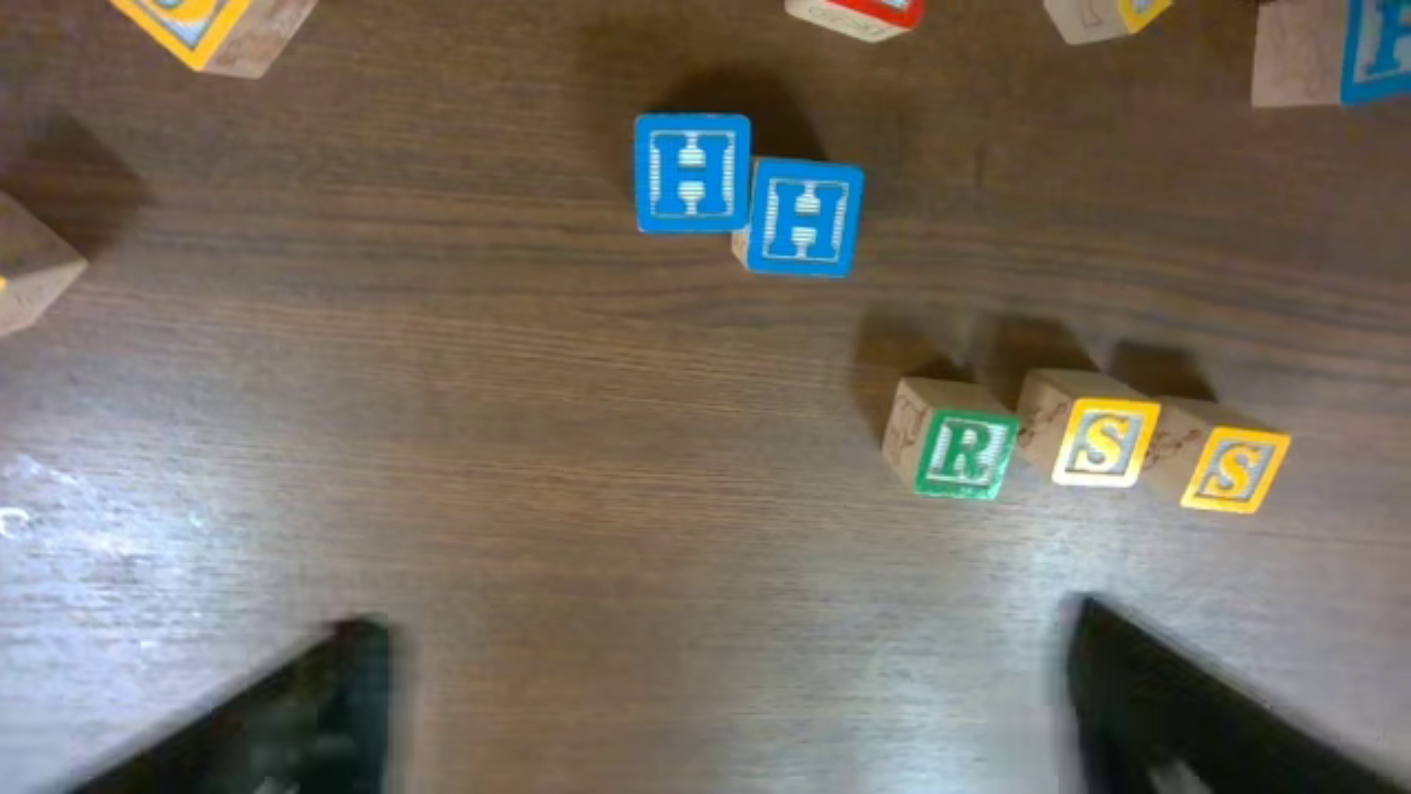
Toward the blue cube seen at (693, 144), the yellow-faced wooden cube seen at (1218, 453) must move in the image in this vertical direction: up.
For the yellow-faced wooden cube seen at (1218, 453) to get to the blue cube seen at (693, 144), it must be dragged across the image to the left.
